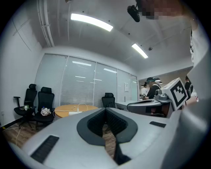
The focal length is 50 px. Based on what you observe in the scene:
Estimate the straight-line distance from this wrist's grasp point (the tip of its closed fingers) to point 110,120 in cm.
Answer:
3.1

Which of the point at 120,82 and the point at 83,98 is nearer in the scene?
the point at 83,98

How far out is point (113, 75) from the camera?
226.2 cm

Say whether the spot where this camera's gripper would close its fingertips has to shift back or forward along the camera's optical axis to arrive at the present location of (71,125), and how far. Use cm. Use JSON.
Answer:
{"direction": "back", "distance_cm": 6.5}

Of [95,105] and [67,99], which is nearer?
[67,99]

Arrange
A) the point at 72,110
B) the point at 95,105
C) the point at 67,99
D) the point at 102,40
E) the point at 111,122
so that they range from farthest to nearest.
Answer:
the point at 102,40
the point at 95,105
the point at 67,99
the point at 72,110
the point at 111,122

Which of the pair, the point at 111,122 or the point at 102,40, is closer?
the point at 111,122

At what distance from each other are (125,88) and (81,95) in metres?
2.08

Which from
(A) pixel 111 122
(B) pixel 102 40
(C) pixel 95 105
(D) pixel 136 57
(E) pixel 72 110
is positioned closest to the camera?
(A) pixel 111 122

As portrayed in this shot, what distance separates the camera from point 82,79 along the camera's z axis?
1.62 metres

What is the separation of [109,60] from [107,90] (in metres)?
1.47

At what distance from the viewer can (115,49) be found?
8.482 feet

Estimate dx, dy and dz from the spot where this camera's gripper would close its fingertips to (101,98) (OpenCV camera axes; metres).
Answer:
(-0.150, 0.497, 1.696)

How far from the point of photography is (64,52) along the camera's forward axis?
1.40m

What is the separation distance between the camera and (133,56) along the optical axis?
2.48 m

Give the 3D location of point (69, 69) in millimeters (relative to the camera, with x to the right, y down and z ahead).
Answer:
(-1207, -489, 1452)

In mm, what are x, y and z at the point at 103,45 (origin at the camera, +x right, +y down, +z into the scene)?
(-80, -2056, 2298)

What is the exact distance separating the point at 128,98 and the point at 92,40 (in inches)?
143.33

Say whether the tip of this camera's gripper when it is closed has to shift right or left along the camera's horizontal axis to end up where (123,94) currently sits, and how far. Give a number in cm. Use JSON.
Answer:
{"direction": "right", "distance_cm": 88.0}

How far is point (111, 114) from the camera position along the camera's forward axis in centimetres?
8.4

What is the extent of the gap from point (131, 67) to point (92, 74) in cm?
288.4

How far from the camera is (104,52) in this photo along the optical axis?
7.411ft

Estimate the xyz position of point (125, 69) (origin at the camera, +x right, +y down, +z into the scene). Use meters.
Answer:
(1.240, -0.864, 2.808)

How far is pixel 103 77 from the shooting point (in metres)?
2.01

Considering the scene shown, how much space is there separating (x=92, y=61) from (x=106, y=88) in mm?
1208

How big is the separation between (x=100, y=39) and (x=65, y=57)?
6.423ft

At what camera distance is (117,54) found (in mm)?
2682
